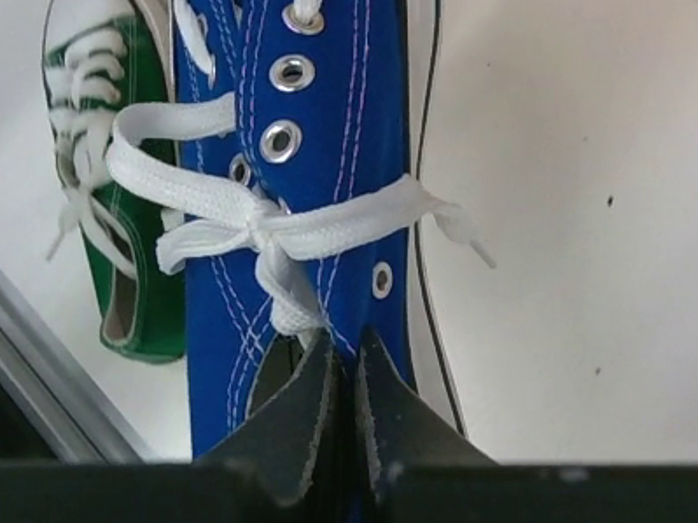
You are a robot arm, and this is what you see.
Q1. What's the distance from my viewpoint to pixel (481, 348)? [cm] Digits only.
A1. 36.2

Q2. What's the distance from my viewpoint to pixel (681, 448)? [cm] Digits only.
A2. 33.0

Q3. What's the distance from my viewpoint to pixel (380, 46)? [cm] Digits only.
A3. 15.3

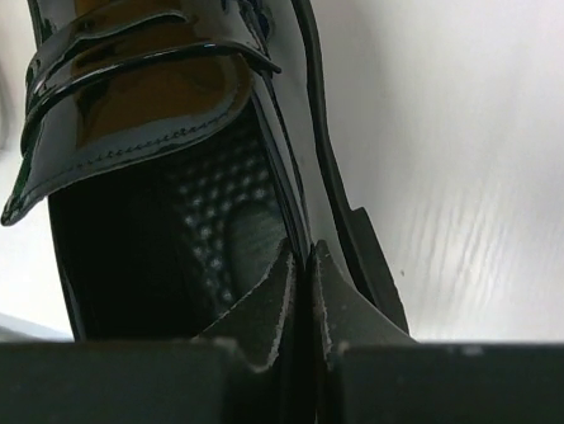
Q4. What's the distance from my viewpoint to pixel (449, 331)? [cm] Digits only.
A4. 27.2

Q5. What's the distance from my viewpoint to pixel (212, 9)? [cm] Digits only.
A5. 16.0

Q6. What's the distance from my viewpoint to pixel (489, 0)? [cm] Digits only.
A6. 24.9

